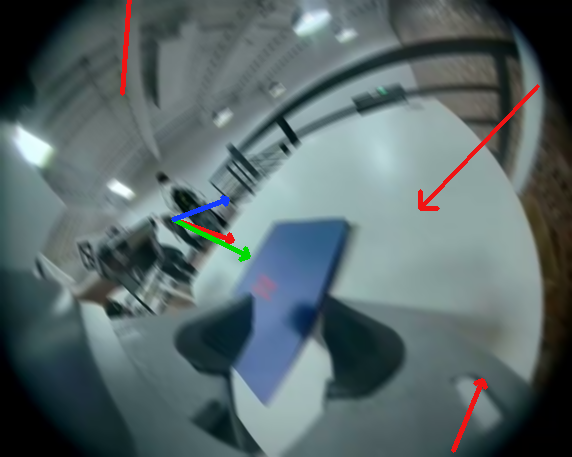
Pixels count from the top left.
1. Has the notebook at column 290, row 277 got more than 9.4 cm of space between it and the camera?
yes
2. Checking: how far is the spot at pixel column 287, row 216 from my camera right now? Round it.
approximately 24 cm
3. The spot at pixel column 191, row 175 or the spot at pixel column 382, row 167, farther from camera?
the spot at pixel column 191, row 175
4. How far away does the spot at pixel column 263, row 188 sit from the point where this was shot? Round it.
approximately 45 cm
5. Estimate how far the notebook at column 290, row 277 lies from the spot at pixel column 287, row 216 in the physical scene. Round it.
approximately 12 cm
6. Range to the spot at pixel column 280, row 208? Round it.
approximately 28 cm
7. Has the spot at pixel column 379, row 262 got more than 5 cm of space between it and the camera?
yes
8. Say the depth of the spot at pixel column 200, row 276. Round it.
approximately 33 cm
